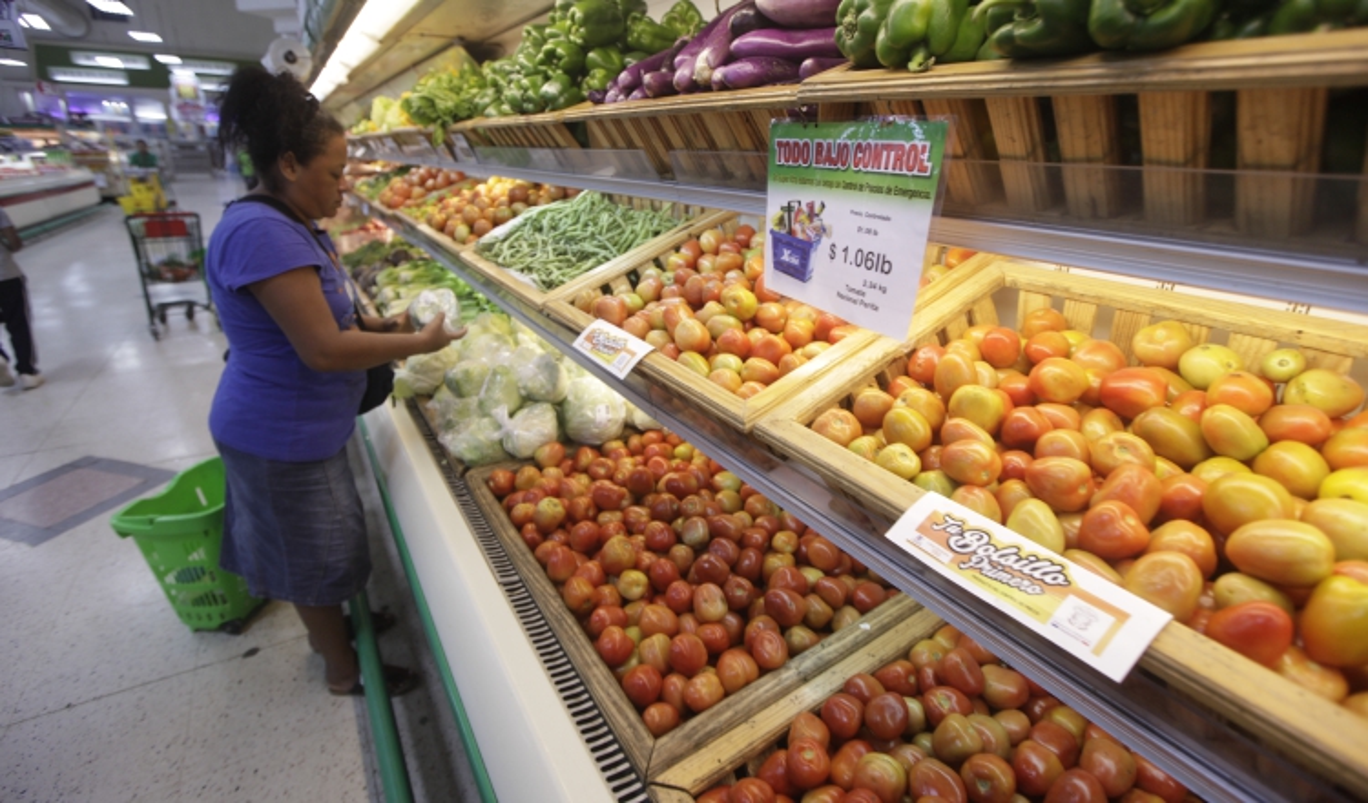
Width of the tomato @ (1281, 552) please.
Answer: ~4.5 centimeters
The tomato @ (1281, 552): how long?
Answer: ~7.7 centimeters
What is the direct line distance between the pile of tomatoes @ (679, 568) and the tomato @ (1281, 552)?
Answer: ~83.4 centimeters
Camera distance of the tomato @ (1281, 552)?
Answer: ~54.3 centimeters
